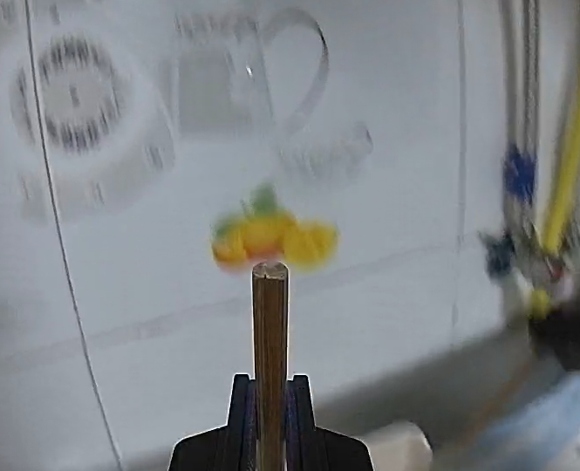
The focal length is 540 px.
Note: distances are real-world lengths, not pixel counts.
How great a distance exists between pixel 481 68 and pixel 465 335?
10.28 inches

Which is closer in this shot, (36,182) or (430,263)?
(36,182)

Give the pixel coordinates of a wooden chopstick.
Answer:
[269, 355]

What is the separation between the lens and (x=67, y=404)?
34.6 centimetres

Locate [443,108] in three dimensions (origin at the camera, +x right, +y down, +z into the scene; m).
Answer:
(0.128, -0.106, 0.427)

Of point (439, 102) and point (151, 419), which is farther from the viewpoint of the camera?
point (439, 102)

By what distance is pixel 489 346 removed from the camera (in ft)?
1.693

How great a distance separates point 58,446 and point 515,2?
540 mm

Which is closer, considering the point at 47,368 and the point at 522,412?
the point at 47,368

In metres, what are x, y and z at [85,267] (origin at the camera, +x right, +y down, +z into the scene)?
(-0.132, 0.020, 0.328)

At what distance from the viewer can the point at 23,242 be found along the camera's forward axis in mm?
304

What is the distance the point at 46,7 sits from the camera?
27.3 centimetres

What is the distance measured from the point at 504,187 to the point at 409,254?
12.5 centimetres

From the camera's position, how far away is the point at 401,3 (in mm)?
381

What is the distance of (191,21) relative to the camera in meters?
0.316

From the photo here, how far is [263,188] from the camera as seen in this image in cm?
37.2

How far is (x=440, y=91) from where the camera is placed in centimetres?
42.1

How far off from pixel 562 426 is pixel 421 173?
1.141 feet
